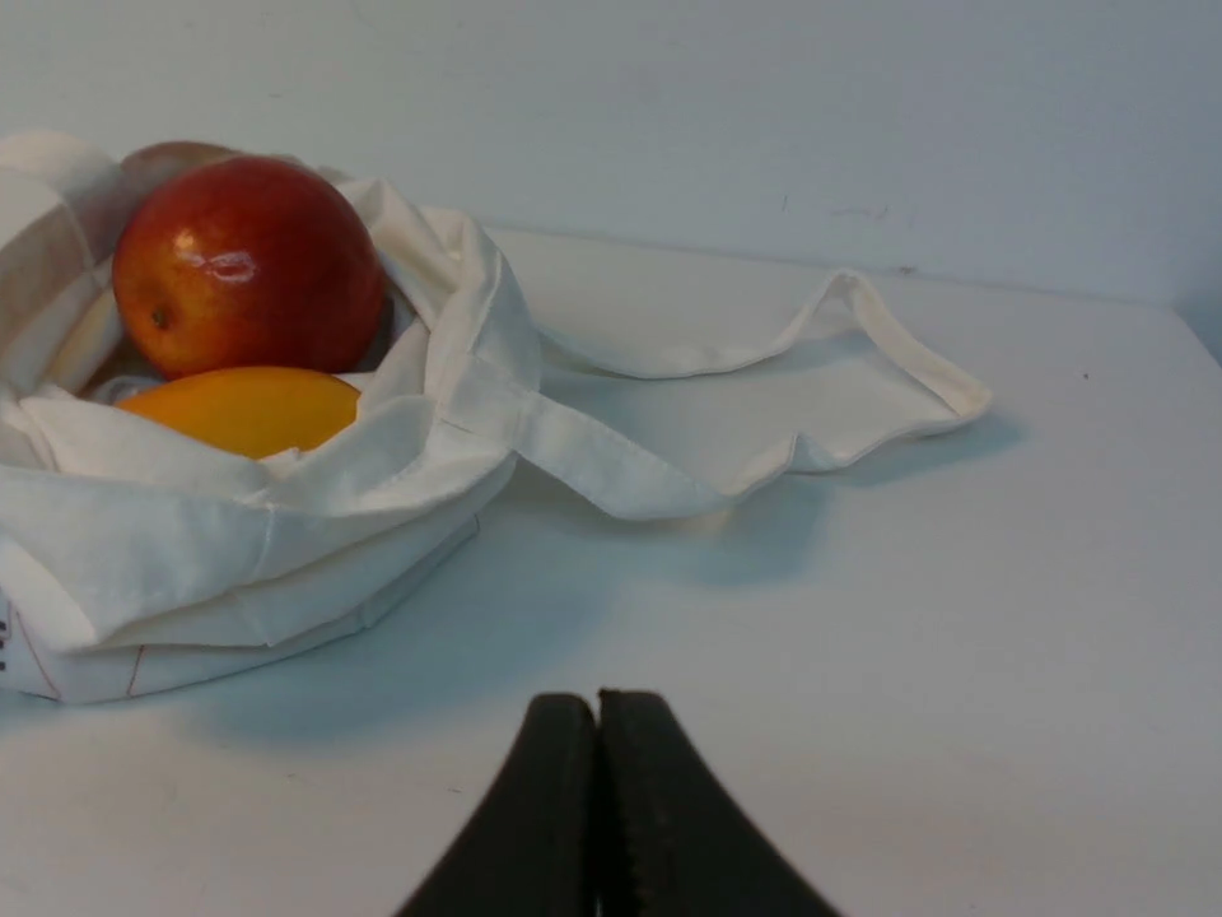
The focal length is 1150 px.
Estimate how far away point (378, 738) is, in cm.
31.1
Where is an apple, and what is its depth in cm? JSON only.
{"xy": [250, 282], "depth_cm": 35.2}
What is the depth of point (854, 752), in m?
0.325
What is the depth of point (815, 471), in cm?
43.3
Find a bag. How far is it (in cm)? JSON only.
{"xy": [143, 562], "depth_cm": 26.6}
